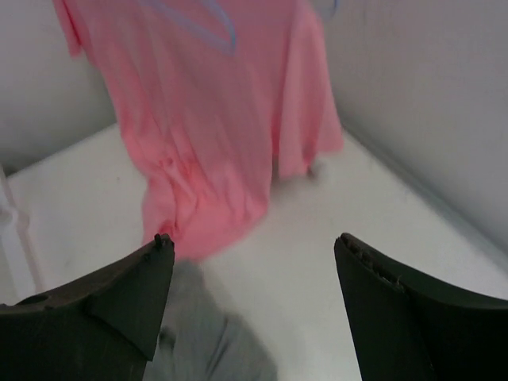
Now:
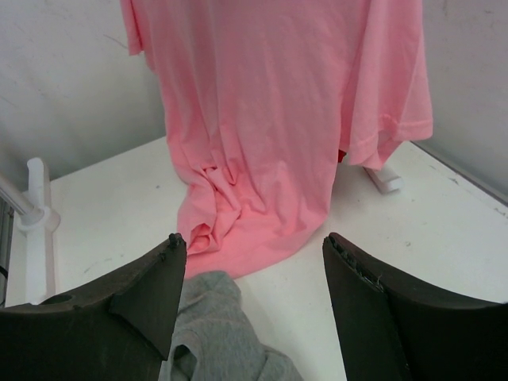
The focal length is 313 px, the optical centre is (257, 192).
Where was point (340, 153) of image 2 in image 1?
[273, 160]
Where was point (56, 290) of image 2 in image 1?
[43, 286]
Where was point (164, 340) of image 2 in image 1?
on the gripper
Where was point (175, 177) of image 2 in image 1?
[133, 168]
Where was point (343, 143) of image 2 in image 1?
[274, 153]
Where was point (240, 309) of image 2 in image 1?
[204, 288]
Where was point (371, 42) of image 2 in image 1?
[289, 91]
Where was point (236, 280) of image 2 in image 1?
[199, 261]
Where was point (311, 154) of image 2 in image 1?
[251, 159]
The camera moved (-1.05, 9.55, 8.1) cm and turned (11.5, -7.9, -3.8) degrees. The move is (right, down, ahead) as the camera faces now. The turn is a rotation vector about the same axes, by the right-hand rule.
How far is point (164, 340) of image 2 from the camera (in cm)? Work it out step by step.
In image 1: it moves with the camera, so can't triangulate
Depth ≈ 11.3 cm
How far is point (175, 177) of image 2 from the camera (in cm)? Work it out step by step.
In image 1: (133, 168)
Lens distortion: small
With the camera's turn undone = (133, 168) rotated by (-11.5, 7.9, 3.8) degrees = (180, 224)
Shift in y = 224 − 177 = 47 px
Pixels from centre = 224 − 192 = 32 px
Depth = (focal length × move down − pixels from centre × move ahead) / shift = (313 × 9.55 − 32 × 8.1) / 47 = (2989.15 − 259.2) / 47 = 2729.95 / 47 = 58.1 cm
